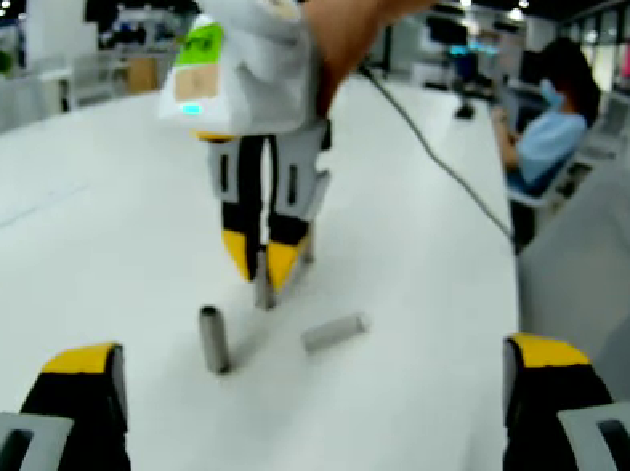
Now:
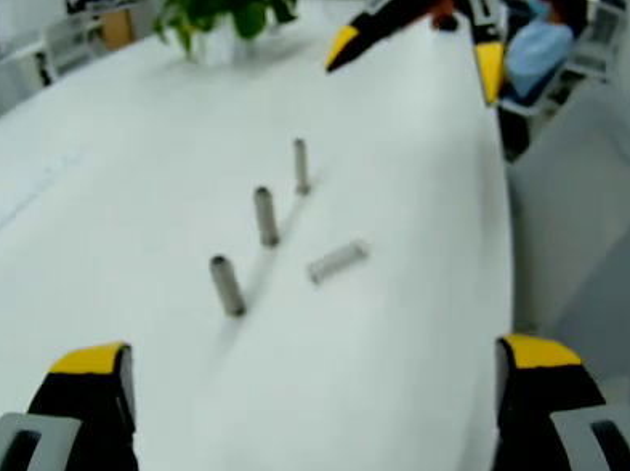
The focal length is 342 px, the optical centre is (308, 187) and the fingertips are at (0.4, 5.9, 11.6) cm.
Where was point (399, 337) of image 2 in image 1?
[394, 413]
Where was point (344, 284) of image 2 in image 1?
[339, 356]
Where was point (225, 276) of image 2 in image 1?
[214, 329]
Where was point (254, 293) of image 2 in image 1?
[242, 354]
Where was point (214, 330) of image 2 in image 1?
[195, 383]
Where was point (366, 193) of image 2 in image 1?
[370, 268]
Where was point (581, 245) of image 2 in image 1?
[589, 326]
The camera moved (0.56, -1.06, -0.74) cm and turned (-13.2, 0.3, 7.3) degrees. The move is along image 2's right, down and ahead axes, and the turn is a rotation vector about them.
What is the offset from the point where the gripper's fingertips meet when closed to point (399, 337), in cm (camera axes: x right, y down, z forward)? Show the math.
Match in image 1: (394, 413)
Lens distortion: too large to triangulate
Depth ≈ 21.6 cm
Right of the camera ≈ 6.4 cm
Down from the camera ≈ 10.4 cm
Offset = (right, down, depth) − fingertips = (6.4, 10.4, 21.6) − (0.4, 5.9, 11.6) = (6.0, 4.5, 10.0) cm
Would closing now pinch that exact spot? no
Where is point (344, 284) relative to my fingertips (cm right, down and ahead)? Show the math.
Match in image 1: (339, 356)
Lens distortion: too large to triangulate
Depth ≈ 25.5 cm
Right of the camera ≈ 2.7 cm
Down from the camera ≈ 7.5 cm
Offset = (right, down, depth) − fingertips = (2.7, 7.5, 25.5) − (0.4, 5.9, 11.6) = (2.3, 1.6, 13.9) cm
Would closing now pinch that exact spot? no
